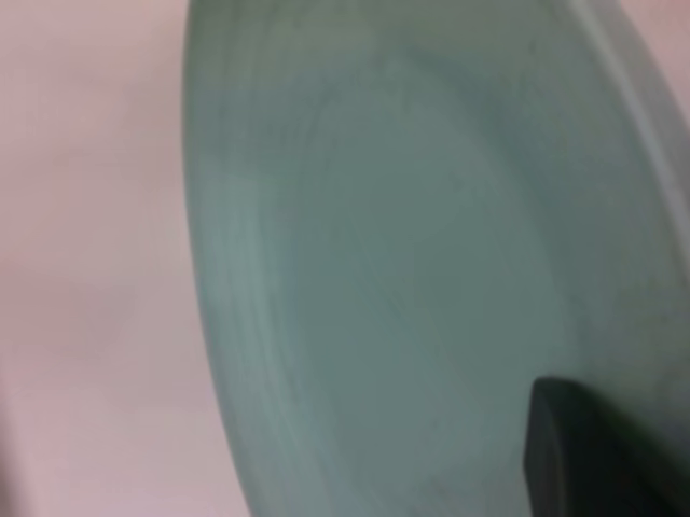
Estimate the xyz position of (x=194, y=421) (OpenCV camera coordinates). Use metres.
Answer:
(-0.069, 0.076, 0.317)

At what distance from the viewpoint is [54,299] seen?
1.138 feet

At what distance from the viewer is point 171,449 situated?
0.31m

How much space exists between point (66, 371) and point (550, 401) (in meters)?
0.28

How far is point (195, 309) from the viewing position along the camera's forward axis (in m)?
0.34

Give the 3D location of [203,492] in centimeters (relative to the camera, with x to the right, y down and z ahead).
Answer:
(-6.3, 10.6, 30.5)

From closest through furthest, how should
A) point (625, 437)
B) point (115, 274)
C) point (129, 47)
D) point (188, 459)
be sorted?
point (625, 437), point (188, 459), point (115, 274), point (129, 47)

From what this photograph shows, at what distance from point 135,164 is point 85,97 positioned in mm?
60

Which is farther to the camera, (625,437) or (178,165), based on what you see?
(178,165)

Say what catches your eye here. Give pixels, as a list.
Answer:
- plate [410, 259]

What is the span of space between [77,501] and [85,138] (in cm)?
19.8

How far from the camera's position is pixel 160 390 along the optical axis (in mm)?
323

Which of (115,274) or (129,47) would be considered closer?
(115,274)

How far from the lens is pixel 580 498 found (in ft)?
0.28

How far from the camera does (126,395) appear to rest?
12.78 inches

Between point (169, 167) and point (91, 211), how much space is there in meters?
0.05

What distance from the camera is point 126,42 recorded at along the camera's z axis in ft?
1.32

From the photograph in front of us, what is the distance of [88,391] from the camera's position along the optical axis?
32.7cm
